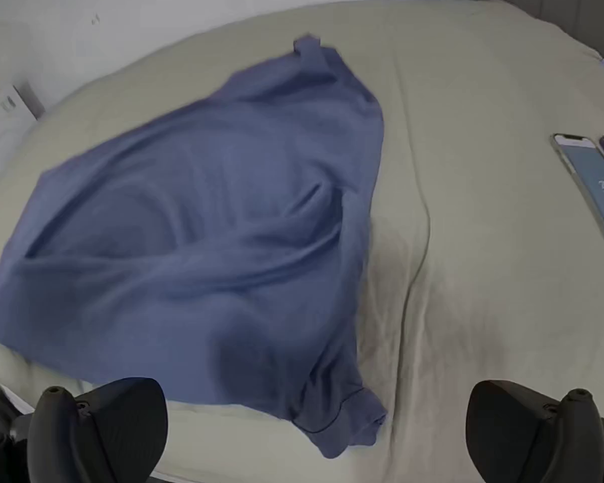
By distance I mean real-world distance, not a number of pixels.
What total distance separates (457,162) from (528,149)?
84 mm

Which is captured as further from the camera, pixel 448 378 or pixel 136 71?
pixel 136 71

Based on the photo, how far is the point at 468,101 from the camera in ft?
0.815

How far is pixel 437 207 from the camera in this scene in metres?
0.196

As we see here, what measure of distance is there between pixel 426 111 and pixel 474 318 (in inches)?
8.15

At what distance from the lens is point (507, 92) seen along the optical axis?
0.804 ft

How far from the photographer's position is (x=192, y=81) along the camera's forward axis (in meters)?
0.413

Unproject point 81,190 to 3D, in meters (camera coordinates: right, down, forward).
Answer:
(-0.312, -0.074, 0.322)

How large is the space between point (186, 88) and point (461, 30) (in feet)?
1.525

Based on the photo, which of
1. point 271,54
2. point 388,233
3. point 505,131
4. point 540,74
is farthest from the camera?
point 271,54

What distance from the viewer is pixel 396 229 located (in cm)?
19.4

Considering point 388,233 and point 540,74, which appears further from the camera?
point 540,74

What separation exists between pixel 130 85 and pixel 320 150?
0.591 metres

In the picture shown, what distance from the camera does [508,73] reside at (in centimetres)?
26.2

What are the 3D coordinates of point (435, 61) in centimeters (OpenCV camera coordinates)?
(17.0, -23.6, 29.7)

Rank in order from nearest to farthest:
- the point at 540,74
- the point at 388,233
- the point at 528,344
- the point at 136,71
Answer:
the point at 528,344 → the point at 388,233 → the point at 540,74 → the point at 136,71

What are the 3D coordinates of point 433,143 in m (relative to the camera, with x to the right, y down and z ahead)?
(0.116, -0.088, 0.228)

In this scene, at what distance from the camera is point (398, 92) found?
274 mm

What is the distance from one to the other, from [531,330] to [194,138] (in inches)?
14.35

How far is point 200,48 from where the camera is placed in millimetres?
531

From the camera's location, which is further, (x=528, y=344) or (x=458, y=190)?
(x=458, y=190)

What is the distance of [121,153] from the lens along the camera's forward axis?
337 mm

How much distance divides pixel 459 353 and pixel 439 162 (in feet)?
0.504
